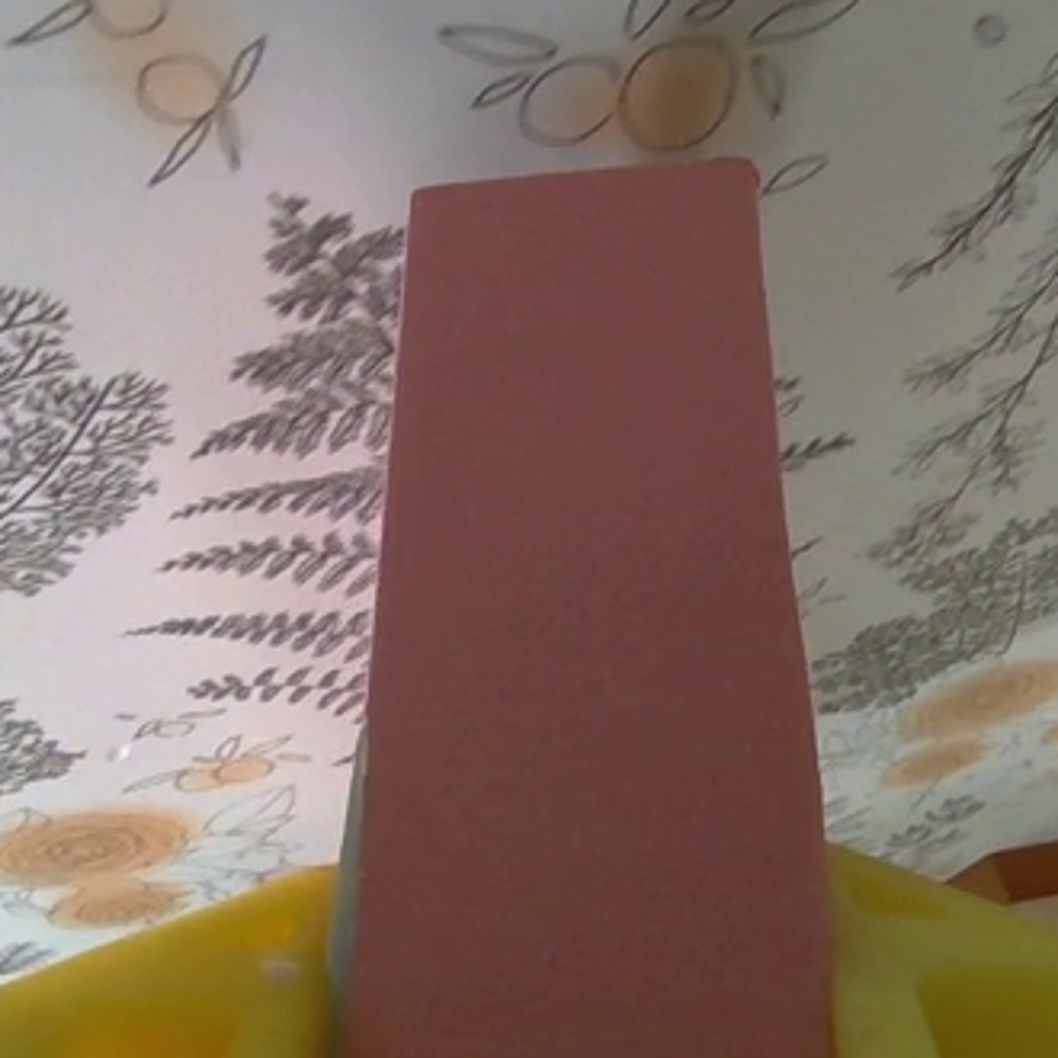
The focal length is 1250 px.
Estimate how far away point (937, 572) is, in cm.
21.7
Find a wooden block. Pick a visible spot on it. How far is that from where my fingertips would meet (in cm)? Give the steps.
Where the fingertips would meet: at (570, 914), depth ~ 9.4 cm
Wooden block: at (588, 1030), depth ~ 6.9 cm
Ahead = object depth - fingertip depth = 6.9 - 9.4 = -2.5 cm
Right of the fingertips ~ 0.1 cm
Down from the fingertips ~ -0.2 cm
Distance = sqrt(ahead**2 + right**2 + down**2) = sqrt((-2.5)**2 + 0.1**2 + (-0.2)**2) = 2.5 cm
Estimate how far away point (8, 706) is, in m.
0.184
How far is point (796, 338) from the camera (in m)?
0.149
